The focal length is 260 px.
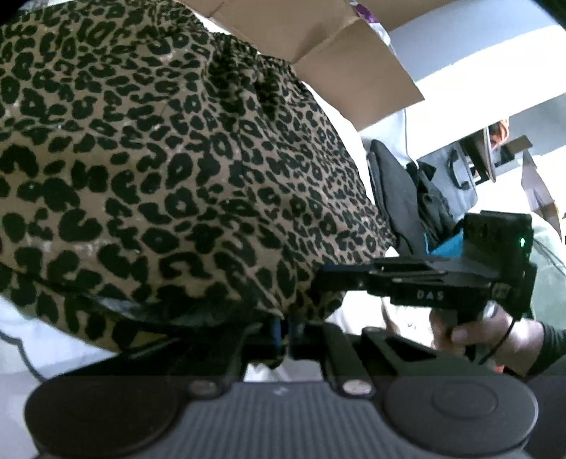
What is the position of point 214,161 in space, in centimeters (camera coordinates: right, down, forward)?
(-5.9, -7.6, 22.3)

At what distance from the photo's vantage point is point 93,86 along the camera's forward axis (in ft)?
0.501

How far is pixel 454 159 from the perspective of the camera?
0.714 metres

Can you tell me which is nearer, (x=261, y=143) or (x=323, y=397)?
(x=323, y=397)

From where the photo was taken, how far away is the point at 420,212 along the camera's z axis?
60.6cm

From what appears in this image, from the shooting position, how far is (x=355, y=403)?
0.053 metres

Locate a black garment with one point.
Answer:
(393, 197)

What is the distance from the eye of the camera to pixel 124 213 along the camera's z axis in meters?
0.156

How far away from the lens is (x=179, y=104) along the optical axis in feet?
0.698

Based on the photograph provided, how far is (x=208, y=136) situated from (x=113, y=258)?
0.147m

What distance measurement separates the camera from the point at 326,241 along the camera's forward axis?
0.302 metres

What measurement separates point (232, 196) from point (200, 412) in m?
0.199

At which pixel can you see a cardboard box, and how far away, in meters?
[328, 46], 0.385 meters

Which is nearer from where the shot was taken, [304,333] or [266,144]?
[304,333]

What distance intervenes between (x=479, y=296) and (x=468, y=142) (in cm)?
87.0

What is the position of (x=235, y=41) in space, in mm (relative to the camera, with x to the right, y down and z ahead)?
(-66, -304, 300)

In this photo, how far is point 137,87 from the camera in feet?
0.616

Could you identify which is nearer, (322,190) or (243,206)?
(243,206)

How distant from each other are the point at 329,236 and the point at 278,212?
0.077 meters
